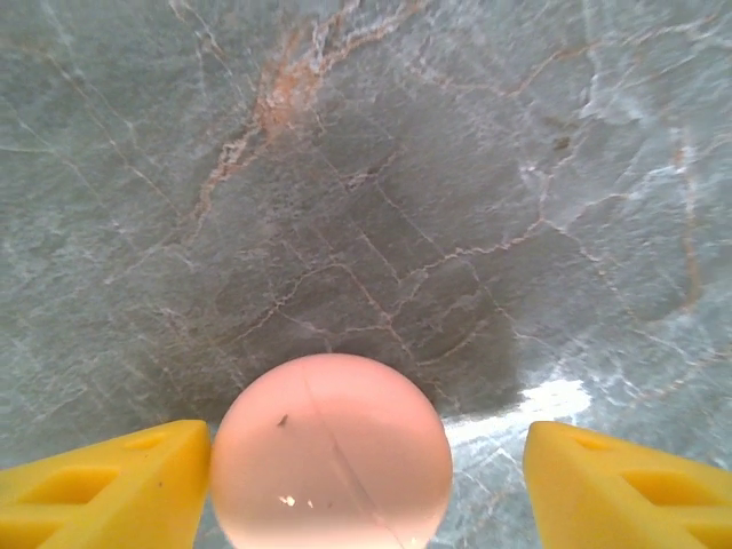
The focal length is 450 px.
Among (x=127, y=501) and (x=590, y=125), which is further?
(x=590, y=125)

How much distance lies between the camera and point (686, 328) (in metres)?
0.106

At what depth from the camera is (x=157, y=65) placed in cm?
8.5

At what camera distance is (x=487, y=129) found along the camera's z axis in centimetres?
9.2

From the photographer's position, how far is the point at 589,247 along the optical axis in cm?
10.0

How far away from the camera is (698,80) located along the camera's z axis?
93 mm

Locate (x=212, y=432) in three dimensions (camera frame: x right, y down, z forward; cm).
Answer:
(-3.4, 3.6, 10.2)

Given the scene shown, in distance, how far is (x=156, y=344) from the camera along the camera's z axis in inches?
3.81

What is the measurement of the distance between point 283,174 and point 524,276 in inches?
2.23

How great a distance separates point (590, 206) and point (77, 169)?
107 mm

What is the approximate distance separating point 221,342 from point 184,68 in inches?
2.19

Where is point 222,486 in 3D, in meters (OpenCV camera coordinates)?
(-0.026, 0.040, 0.085)

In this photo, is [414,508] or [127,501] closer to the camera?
[127,501]

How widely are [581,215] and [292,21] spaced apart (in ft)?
0.236

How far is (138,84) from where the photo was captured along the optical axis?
0.280 feet

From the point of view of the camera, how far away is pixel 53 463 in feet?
0.227

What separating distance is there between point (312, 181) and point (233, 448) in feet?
0.177

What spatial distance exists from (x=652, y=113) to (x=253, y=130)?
0.083 metres

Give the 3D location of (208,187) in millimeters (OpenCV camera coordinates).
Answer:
(-31, -18, 90)

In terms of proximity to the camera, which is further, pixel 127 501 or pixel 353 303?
pixel 353 303

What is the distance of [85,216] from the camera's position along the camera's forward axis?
0.090 meters
